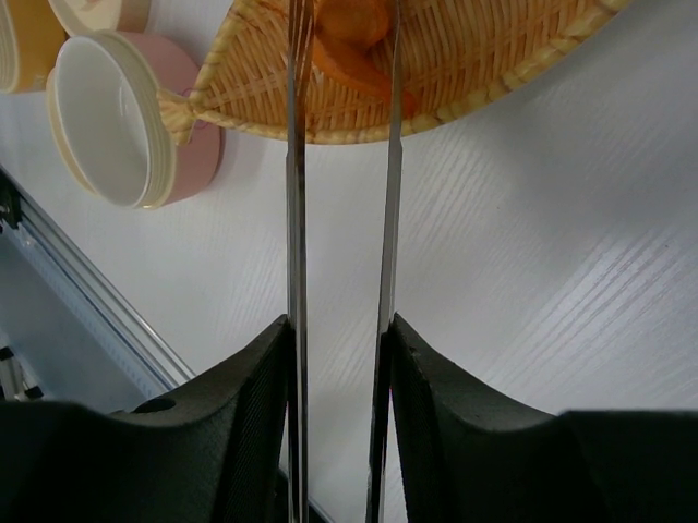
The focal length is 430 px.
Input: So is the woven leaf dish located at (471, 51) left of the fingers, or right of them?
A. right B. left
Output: A
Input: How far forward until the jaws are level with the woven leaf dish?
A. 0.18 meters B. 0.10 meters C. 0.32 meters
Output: B
